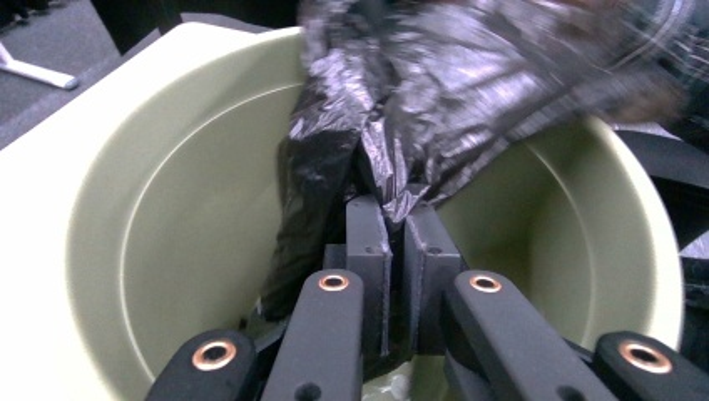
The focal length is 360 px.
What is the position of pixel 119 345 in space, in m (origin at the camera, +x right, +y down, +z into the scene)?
(-0.061, 0.038, 0.094)

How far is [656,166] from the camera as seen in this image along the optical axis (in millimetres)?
427

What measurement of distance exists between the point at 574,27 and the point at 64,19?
2.63 m

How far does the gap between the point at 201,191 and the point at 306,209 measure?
3.82 inches

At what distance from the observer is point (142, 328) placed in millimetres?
123

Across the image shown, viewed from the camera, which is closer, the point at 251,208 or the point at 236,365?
the point at 236,365

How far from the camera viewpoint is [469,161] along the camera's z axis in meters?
0.12

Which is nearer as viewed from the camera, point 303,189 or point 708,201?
point 303,189

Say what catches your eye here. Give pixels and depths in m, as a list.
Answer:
- bag [435, 92]: 0.134 m

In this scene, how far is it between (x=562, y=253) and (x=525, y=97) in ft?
0.25

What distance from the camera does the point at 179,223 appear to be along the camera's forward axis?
0.19m

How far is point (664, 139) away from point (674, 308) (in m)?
0.47

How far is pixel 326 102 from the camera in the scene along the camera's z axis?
0.14m

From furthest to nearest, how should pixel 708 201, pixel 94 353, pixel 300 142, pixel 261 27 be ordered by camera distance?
pixel 261 27 → pixel 708 201 → pixel 300 142 → pixel 94 353

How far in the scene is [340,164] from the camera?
12.0 centimetres

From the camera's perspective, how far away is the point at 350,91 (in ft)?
0.46

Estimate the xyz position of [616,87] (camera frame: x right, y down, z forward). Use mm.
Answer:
(113, -49, 155)

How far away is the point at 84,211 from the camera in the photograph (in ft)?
0.41
